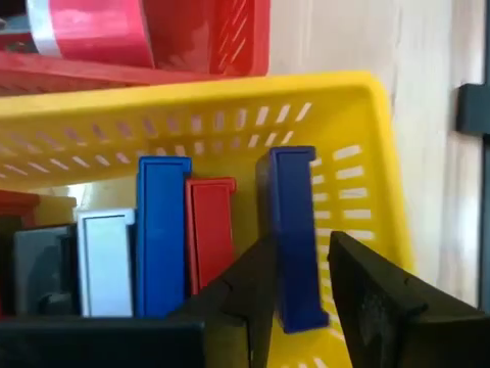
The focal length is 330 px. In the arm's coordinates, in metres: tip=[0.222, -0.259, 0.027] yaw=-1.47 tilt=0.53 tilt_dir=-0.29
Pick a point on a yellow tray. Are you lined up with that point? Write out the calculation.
Yellow tray: pixel (33, 143)
Spot straight below the gripper: (305, 245)
Offset right in the image ≈ -0.083 m
Offset up in the image ≈ 0.031 m
Image right, in the arm's axes = (cos(yaw), sin(yaw)) = (cos(-1.47), sin(-1.47)) = (0.101, -0.995)
Image up, in the arm's axes = (-sin(yaw), cos(yaw)) = (0.995, 0.101)
Move = offset right · image right + offset up · image up = -0.083 · (0.101, -0.995) + 0.031 · (0.995, 0.101) = (0.022, 0.086) m
New position = tip + move = (0.222, -0.259) + (0.022, 0.086) = (0.244, -0.173) m
Length of the move = √(0.022² + 0.086²) = 0.089 m
Lined up (within 0.02 m)? 0.089 ≥ 0.02, so no
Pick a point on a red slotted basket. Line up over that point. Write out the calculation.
Red slotted basket: pixel (209, 34)
Spot straight below the gripper: (305, 245)
Offset right in the image ≈ -0.033 m
Offset up in the image ≈ 0.092 m
Image right, in the arm's axes = (cos(yaw), sin(yaw)) = (cos(-1.47), sin(-1.47)) = (0.101, -0.995)
Image up, in the arm's axes = (-sin(yaw), cos(yaw)) = (0.995, 0.101)
Move = offset right · image right + offset up · image up = -0.033 · (0.101, -0.995) + 0.092 · (0.995, 0.101) = (0.088, 0.042) m
New position = tip + move = (0.222, -0.259) + (0.088, 0.042) = (0.310, -0.217) m
Length of the move = √(0.088² + 0.042²) = 0.098 m
Lined up before moving (within 0.02 m)? 0.098 ≥ 0.02, so no
